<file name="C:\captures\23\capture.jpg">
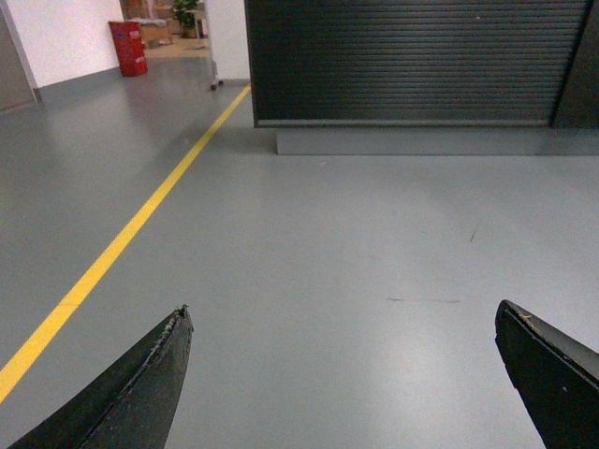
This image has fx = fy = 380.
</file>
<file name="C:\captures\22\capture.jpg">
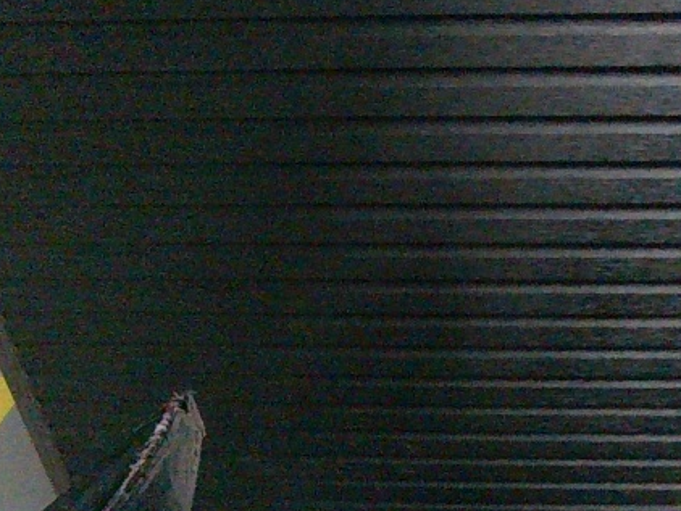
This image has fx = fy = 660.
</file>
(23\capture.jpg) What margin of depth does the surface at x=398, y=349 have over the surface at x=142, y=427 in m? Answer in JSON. {"value_m": 0.778}
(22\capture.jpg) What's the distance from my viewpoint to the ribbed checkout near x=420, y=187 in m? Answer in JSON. {"value_m": 0.326}
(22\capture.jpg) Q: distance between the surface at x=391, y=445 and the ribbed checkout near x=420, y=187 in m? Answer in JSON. {"value_m": 0.183}
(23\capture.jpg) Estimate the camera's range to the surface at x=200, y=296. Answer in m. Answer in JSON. {"value_m": 1.028}
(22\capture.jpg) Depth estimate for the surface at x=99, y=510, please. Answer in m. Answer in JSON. {"value_m": 0.076}
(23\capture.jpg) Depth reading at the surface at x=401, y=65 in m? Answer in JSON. {"value_m": 1.517}
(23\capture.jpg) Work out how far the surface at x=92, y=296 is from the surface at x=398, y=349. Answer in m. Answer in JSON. {"value_m": 0.819}
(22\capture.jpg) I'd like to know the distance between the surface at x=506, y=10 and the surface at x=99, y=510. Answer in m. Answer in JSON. {"value_m": 0.265}
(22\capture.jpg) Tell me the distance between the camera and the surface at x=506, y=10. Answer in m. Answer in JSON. {"value_m": 0.280}
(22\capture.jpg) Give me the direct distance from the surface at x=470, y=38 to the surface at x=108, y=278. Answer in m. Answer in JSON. {"value_m": 0.236}
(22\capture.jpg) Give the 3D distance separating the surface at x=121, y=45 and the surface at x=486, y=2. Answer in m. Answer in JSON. {"value_m": 0.167}
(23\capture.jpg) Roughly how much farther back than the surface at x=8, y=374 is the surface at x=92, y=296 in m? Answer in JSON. {"value_m": 0.234}
